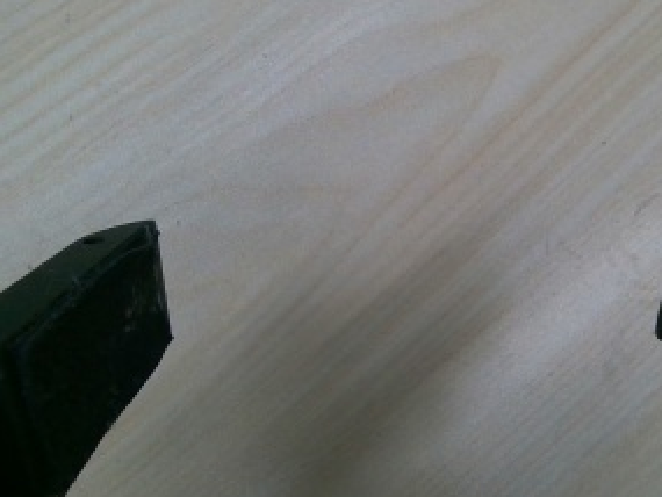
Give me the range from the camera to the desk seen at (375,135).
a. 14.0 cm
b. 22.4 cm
a
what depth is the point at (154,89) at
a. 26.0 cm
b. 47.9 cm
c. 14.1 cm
c
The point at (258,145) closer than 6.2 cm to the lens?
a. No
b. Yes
a
